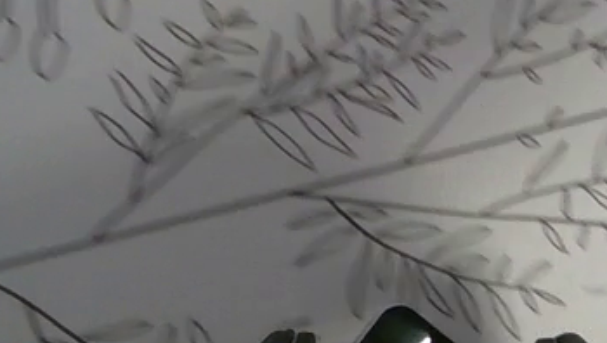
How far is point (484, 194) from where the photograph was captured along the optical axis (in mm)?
104

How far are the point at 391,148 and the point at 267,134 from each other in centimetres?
1.7

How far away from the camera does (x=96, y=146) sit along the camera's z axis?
0.095m

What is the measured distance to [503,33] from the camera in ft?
0.335

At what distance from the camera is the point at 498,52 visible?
102 mm

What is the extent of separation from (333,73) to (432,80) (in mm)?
14

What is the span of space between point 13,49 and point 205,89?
22 millimetres

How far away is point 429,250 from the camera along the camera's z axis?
0.104 metres

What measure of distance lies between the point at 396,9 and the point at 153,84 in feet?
0.107

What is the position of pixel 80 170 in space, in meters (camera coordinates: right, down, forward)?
(-0.026, 0.000, 0.095)

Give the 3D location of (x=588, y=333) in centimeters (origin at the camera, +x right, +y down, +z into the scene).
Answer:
(4.3, 2.4, 11.0)

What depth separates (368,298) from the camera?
0.338 feet

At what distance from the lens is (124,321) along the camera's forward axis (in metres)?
0.098

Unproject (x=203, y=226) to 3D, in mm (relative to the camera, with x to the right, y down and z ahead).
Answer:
(-12, 7, 98)

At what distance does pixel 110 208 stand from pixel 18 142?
0.013 metres

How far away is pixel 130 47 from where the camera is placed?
94mm

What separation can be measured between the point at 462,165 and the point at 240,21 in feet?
0.118

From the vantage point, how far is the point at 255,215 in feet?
0.326
